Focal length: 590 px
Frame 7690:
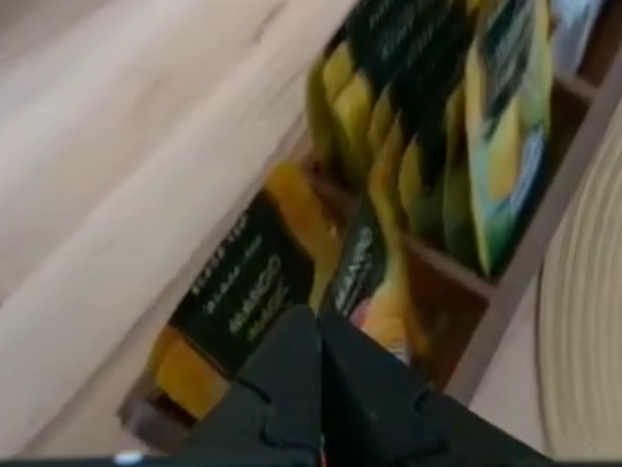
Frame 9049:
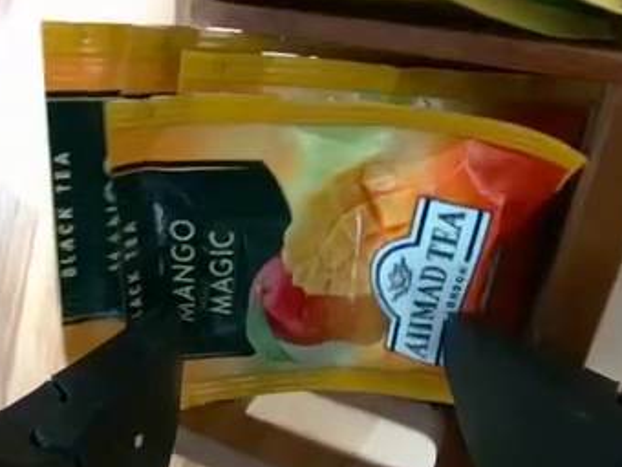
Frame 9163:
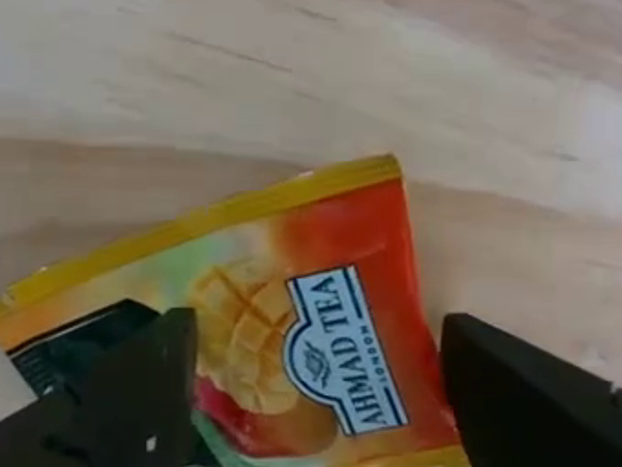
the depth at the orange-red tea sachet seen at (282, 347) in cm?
9.0
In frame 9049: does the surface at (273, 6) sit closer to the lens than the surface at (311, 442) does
Yes.
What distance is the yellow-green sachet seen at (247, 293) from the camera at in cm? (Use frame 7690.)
14.9
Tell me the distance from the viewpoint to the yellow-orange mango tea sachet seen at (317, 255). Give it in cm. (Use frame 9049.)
10.0
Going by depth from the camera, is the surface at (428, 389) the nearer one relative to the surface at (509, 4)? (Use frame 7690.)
Yes.
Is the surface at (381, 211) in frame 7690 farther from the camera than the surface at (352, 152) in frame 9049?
Yes.
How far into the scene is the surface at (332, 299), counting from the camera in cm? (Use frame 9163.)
8.7
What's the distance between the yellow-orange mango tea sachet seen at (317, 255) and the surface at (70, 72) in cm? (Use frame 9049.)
4.9
